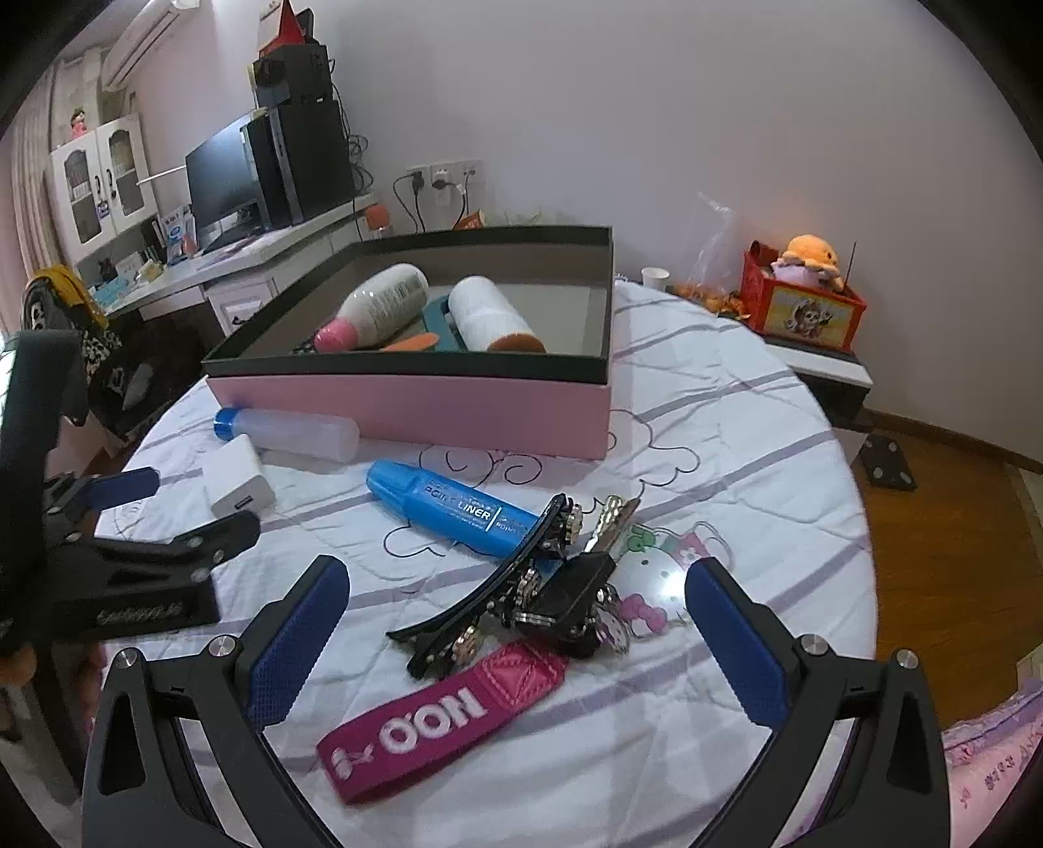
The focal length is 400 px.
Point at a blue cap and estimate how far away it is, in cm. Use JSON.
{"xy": [222, 422], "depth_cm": 22.6}
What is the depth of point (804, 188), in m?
0.689
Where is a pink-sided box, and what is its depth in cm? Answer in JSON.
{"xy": [457, 398], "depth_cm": 19.5}
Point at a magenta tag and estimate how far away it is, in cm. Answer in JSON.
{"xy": [403, 740], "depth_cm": 9.7}
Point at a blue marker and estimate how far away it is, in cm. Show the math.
Pixel: (454, 511)
Edges: (436, 533), (458, 483)
Size in pixels = √((458 - 436)² + (533 - 483)²) = 55 px
True size ≈ 2.5 cm
Depth = focal length · true size / size in pixels = 400 · 2.5 / 55 = 18.2 cm
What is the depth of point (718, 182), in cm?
78.6
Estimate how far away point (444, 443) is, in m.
0.218
